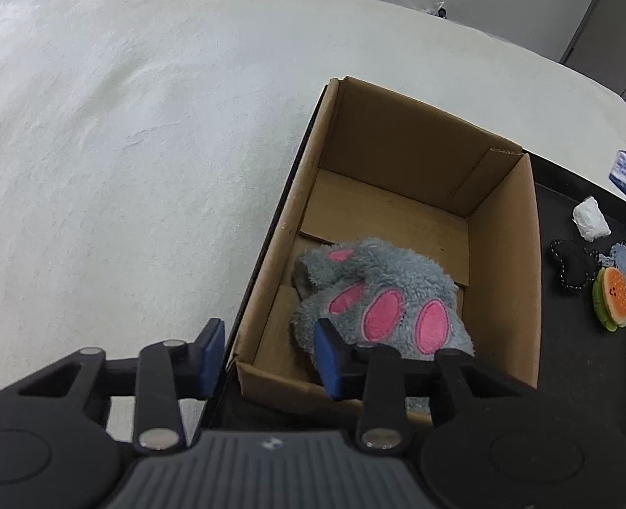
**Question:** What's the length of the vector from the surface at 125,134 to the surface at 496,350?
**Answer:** My estimate is 35.7cm.

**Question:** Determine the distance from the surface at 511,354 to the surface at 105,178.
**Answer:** That's roughly 33.6cm.

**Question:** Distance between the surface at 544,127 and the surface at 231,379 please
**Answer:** ~49.0cm

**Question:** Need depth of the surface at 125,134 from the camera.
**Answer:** Maybe 32.1cm.

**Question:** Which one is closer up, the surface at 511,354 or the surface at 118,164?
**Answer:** Pretty sure it's the surface at 511,354.

